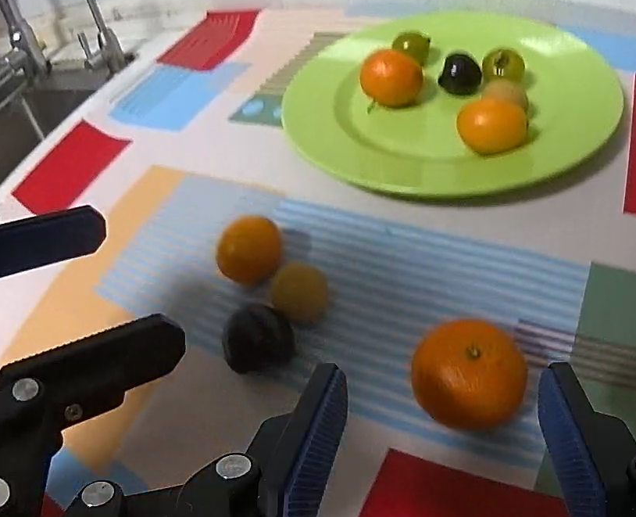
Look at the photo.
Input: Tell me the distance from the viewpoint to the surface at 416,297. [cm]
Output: ~20.8 cm
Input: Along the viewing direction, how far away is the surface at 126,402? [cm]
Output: ~21.2 cm
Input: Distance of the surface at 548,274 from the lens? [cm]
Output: ~19.6 cm
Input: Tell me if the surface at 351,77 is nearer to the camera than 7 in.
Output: no
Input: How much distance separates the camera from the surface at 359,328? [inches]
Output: ~8.1 in
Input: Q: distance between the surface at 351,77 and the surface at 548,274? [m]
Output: ~0.204 m
